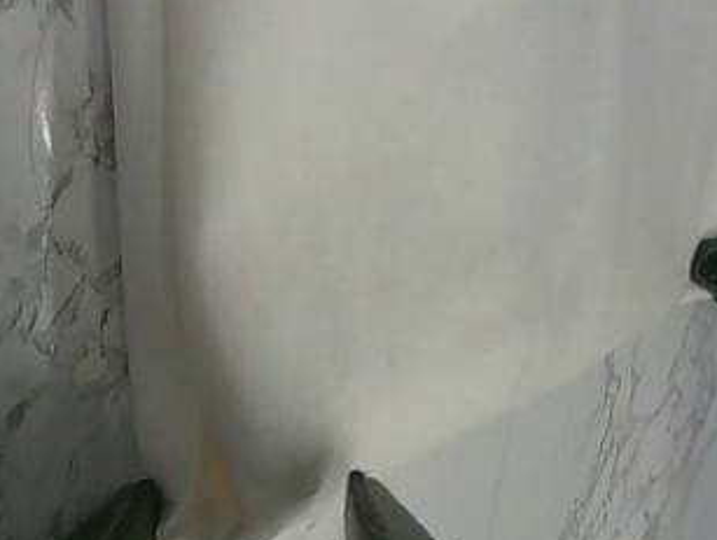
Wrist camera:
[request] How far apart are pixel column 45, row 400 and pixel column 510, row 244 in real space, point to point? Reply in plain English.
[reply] ~110 mm
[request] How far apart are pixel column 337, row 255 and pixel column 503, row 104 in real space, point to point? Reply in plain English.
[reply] ~55 mm
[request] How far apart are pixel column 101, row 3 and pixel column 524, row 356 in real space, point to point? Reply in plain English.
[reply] ~131 mm
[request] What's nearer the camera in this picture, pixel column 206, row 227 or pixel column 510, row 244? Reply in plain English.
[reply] pixel column 206, row 227
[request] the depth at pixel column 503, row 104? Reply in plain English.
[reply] I'd say 190 mm.
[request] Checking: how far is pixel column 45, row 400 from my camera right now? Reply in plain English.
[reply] Roughly 128 mm.
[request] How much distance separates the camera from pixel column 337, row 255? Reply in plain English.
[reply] Maybe 157 mm.
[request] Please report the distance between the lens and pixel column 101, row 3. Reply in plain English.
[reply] Somewhere near 124 mm.
